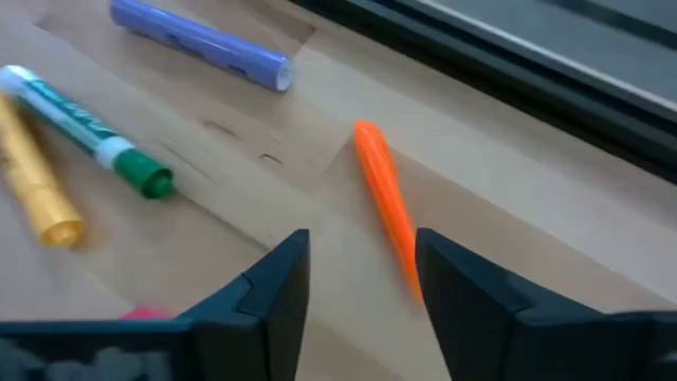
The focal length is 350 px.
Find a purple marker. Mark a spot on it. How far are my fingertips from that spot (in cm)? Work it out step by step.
Where the fingertips would meet: at (369, 246), depth ≈ 10.9 cm
Purple marker: at (201, 42), depth ≈ 18.7 cm
Ahead = object depth - fingertip depth = 18.7 - 10.9 = 7.8 cm
Right of the fingertips ≈ -8.4 cm
Down from the fingertips ≈ -9.7 cm
Distance = √(ahead² + right² + down²) = √(7.8² + (-8.4)² + (-9.7)²) = 15.0 cm
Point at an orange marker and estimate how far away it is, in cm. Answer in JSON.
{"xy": [383, 206], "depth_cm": 16.3}
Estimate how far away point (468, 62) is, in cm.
18.0
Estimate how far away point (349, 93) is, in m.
0.19
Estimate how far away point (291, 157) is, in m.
0.18
